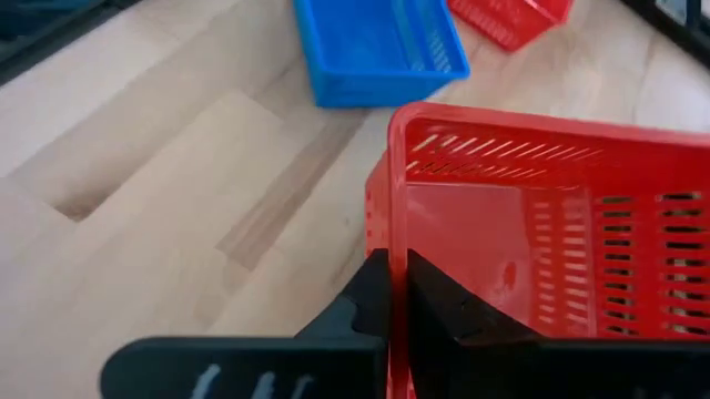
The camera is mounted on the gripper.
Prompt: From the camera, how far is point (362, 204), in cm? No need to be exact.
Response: Roughly 25 centimetres.

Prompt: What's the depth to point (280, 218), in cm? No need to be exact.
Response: The depth is 23 centimetres.

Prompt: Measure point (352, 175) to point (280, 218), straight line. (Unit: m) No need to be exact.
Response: That's roughly 0.06 metres.

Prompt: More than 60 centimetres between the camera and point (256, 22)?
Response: No.

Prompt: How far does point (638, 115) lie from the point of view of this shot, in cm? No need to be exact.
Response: That's 40 centimetres.

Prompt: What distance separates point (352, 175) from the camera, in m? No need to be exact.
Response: I'd say 0.26 metres.

